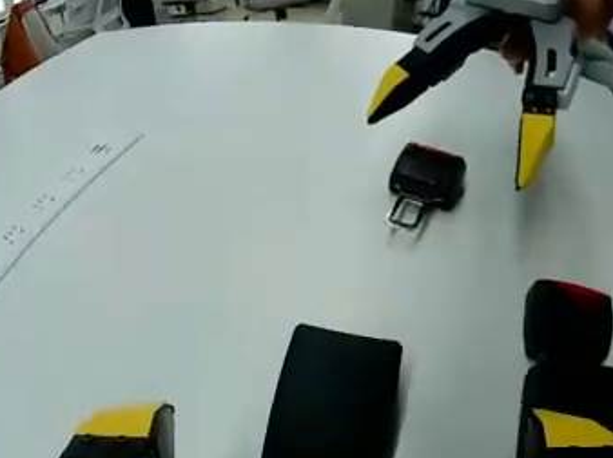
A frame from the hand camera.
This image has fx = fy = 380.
Q1. depth of point x=370, y=288
A1. 21.3 centimeters

Q2. depth of point x=267, y=317
A2. 20.1 centimeters

Q3. depth of point x=541, y=261
A3. 22.2 centimeters

Q4. depth of point x=182, y=143
A4. 33.4 centimeters

Q5. depth of point x=200, y=109
A5. 38.4 centimeters

Q6. depth of point x=278, y=227
A6. 25.1 centimeters

